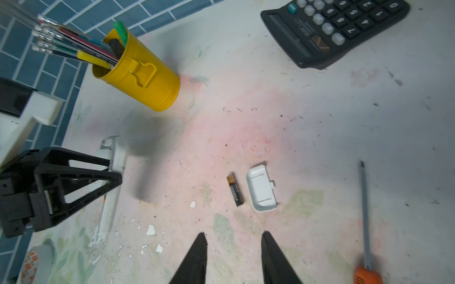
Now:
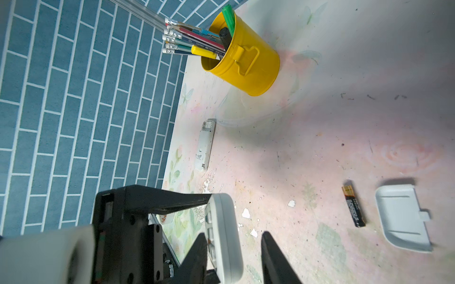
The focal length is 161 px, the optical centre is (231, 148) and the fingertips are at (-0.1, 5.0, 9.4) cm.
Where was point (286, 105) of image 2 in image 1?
[186, 118]
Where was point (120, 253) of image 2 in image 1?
out of view
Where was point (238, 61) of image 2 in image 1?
[134, 73]
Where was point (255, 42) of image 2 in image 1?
[152, 59]
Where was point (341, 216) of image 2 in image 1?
[228, 203]
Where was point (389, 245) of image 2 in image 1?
[257, 213]
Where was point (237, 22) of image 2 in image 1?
[130, 38]
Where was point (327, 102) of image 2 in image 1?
[214, 114]
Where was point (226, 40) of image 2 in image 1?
[116, 49]
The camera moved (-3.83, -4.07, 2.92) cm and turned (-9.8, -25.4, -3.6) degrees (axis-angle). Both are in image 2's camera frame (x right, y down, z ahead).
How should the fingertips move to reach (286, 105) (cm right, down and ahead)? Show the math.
In image 1: (186, 118)
Lens distortion: small
With the camera's turn undone = (186, 118) rotated by (9.8, 25.4, 3.6) degrees = (261, 88)
Shift in x = 261 - 286 = -25 px
Pixels from centre = 261 - 231 = 30 px
Depth = (focal length * move right - pixels from centre * move ahead) / shift = (161 * (-3.83) - 30 * 2.92) / (-25) = (-616.63 - 87.6) / (-25) = -704.23 / (-25) = 28.2 cm
Right of the camera: about 9.7 cm
Down from the camera: about -7.1 cm
Offset = (right, down, depth) - fingertips = (9.7, -7.1, 28.2) - (-0.1, 5.0, 9.4) = (9.8, -12.1, 18.8) cm
Would the fingertips close on that exact spot? no
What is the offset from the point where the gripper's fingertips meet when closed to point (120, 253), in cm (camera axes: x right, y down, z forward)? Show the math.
In image 1: out of view, so can't triangulate
Depth: about 11.8 cm
Right of the camera: about -8.2 cm
Down from the camera: about 7.2 cm
Offset = (right, down, depth) - fingertips = (-8.2, 7.2, 11.8) - (-0.1, 5.0, 9.4) = (-8.1, 2.2, 2.4) cm
Would the fingertips close on that exact spot? no
